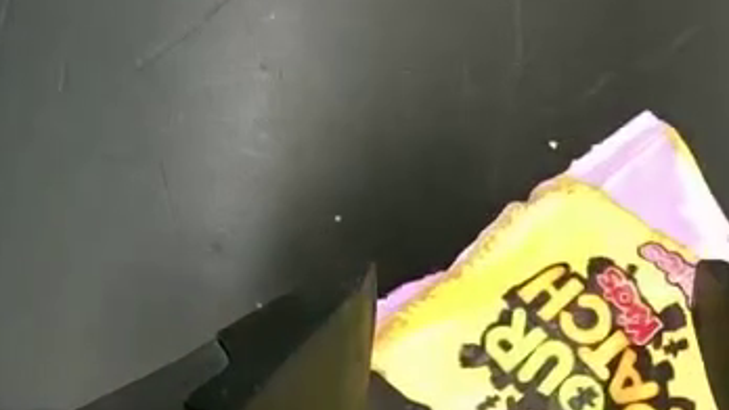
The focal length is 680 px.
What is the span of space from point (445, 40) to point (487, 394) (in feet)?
0.226

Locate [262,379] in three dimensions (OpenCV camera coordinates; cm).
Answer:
(-0.9, 1.7, 6.9)

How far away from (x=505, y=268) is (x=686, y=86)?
0.057 m

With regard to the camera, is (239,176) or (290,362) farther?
(239,176)

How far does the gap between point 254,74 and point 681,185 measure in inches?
3.36

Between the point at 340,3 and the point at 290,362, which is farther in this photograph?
the point at 340,3

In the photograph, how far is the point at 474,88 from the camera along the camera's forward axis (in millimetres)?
136

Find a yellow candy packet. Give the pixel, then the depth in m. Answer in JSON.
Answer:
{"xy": [579, 356], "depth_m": 0.112}

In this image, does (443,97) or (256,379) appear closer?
(256,379)

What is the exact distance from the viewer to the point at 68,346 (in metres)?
0.142

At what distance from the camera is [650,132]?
0.426ft

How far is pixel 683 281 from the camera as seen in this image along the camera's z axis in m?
0.107

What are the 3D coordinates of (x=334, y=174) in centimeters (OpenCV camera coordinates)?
(-0.6, -0.6, 13.8)

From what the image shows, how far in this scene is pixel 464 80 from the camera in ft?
0.445

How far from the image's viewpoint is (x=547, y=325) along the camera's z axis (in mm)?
114

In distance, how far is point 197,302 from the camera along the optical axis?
0.140m

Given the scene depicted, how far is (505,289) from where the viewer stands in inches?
4.65

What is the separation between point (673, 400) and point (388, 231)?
0.062 m
